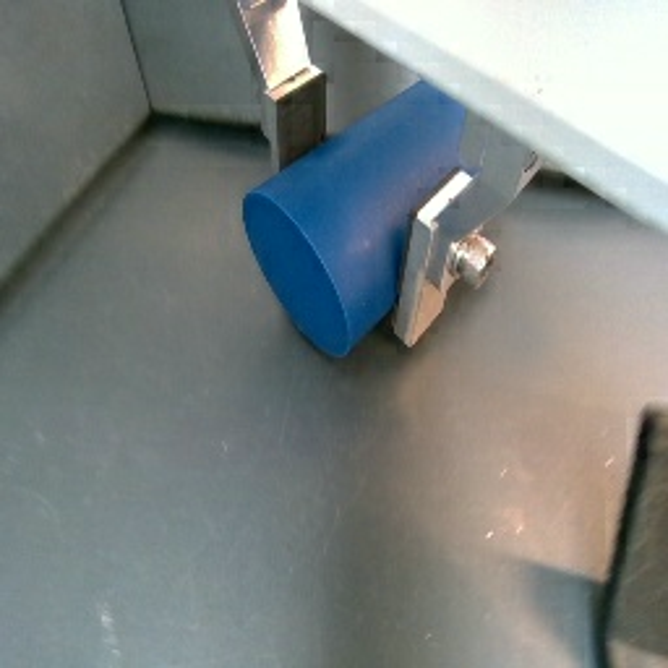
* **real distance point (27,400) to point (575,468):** 18 centimetres
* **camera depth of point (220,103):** 21 centimetres
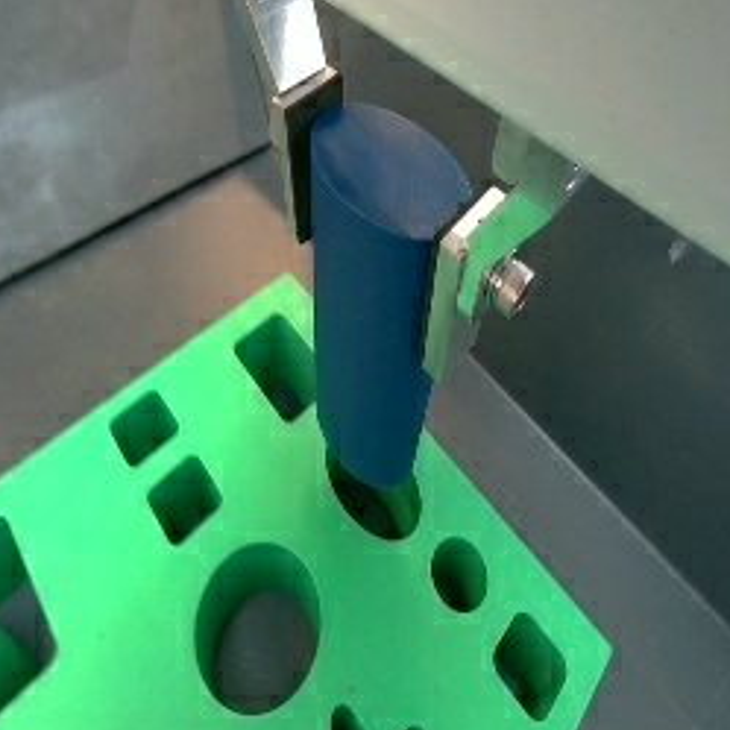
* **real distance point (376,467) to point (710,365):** 19 centimetres
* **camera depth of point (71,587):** 19 centimetres
